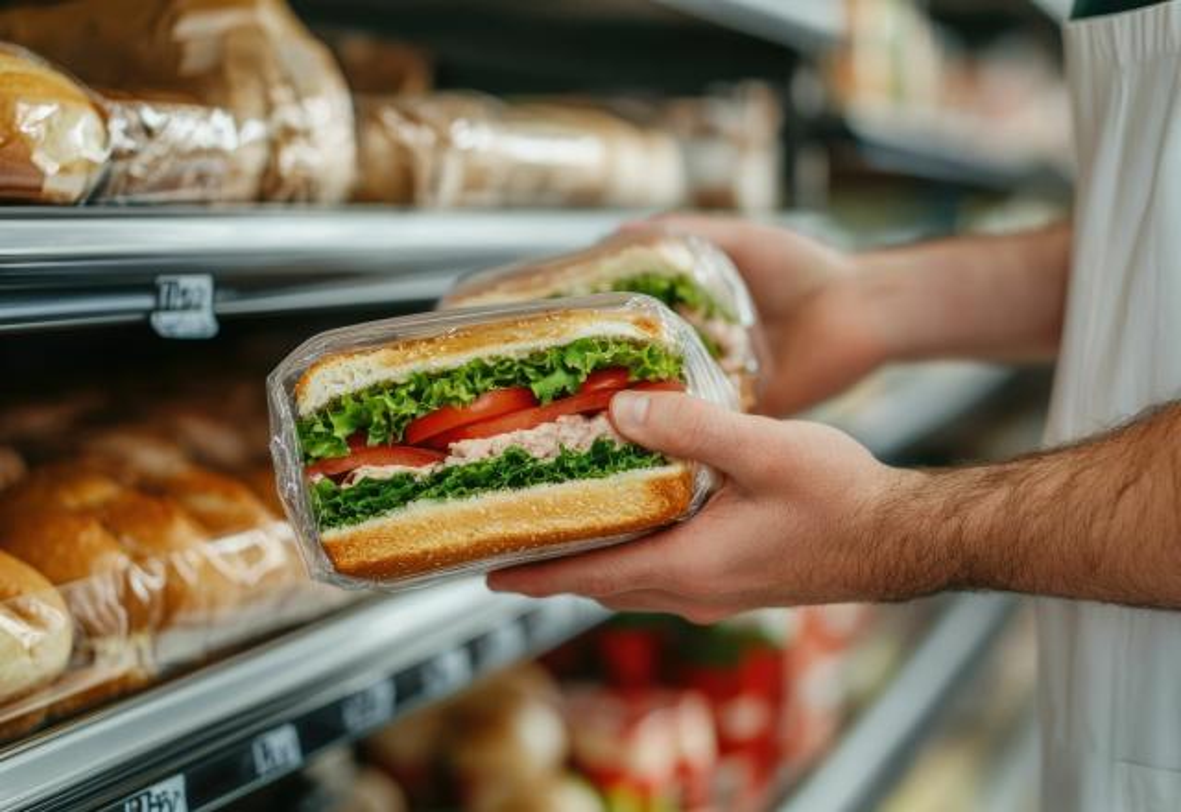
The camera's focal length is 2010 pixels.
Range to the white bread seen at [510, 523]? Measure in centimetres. ~69.4 centimetres
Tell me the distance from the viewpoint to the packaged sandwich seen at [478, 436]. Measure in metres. ~0.698 metres
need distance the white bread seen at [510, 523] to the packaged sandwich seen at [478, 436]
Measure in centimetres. ~3.2 centimetres
